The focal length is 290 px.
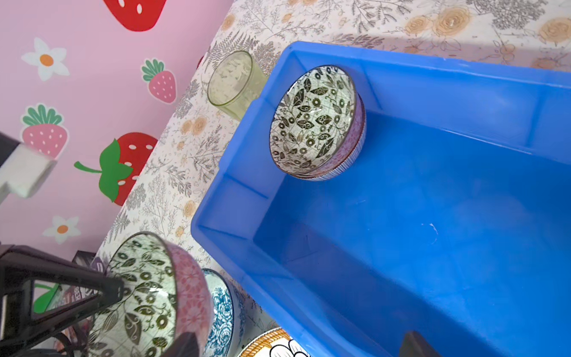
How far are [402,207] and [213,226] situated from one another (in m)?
0.217

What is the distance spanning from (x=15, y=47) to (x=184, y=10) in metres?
0.312

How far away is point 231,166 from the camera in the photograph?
338mm

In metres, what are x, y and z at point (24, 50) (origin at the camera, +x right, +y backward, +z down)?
(-0.436, -0.509, -0.200)

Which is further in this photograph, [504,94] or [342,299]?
[342,299]

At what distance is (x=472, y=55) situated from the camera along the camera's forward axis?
0.320 meters

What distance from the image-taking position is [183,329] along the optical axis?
0.581ft

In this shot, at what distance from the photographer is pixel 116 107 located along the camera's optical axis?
0.630 m

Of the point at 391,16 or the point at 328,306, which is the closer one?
the point at 328,306

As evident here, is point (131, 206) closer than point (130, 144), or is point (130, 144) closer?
point (131, 206)

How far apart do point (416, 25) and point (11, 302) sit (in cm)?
48.0

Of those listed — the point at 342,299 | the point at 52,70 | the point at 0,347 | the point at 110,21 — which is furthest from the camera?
the point at 110,21

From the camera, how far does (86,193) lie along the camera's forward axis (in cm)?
64.1

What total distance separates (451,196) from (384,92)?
0.122m

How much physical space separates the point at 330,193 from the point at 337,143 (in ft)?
0.194

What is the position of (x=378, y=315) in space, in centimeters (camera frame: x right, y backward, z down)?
(9.2, -27.7, 12.7)

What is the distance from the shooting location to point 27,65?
0.518m

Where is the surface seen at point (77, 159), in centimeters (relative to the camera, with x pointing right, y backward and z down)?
(-42.3, -61.0, -3.4)

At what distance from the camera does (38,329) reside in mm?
213

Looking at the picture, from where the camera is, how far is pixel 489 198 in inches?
10.15

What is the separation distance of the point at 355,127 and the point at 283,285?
167 mm

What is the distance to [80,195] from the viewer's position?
634mm

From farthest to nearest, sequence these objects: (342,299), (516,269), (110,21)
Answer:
1. (110,21)
2. (342,299)
3. (516,269)
